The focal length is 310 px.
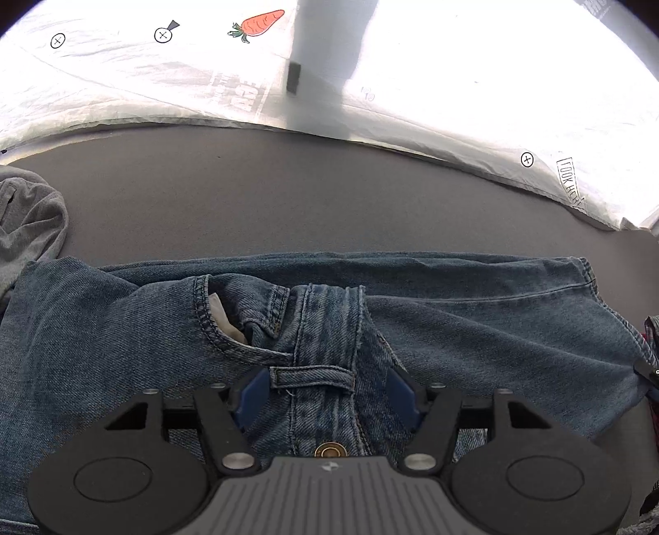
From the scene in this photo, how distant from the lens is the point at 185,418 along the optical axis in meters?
0.088

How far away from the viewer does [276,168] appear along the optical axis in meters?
0.333

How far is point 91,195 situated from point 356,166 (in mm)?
331

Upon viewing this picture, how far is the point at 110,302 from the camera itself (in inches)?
6.29

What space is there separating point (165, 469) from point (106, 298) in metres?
0.153

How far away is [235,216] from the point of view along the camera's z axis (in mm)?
280

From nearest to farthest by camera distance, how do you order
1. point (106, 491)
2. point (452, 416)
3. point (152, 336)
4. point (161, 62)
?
1. point (106, 491)
2. point (452, 416)
3. point (152, 336)
4. point (161, 62)

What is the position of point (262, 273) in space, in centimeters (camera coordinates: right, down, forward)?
(-4.5, -1.8, 20.9)

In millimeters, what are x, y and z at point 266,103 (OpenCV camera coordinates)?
(-81, -259, 342)

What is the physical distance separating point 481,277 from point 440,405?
193 mm

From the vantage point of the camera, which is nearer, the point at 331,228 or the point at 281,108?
the point at 331,228

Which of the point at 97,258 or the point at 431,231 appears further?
the point at 431,231

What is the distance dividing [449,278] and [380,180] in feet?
0.582

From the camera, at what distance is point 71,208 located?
25.5 centimetres

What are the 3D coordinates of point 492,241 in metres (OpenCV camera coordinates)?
(0.197, -0.069, 0.327)

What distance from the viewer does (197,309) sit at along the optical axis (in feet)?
0.527

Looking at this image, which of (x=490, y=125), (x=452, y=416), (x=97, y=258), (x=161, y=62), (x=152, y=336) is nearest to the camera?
(x=452, y=416)

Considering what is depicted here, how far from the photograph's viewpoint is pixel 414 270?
225 millimetres

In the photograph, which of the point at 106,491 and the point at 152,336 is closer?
the point at 106,491

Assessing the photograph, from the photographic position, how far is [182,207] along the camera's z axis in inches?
10.88

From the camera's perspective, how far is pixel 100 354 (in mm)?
138

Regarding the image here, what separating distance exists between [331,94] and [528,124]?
30.9 cm

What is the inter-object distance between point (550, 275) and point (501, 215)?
0.124 meters
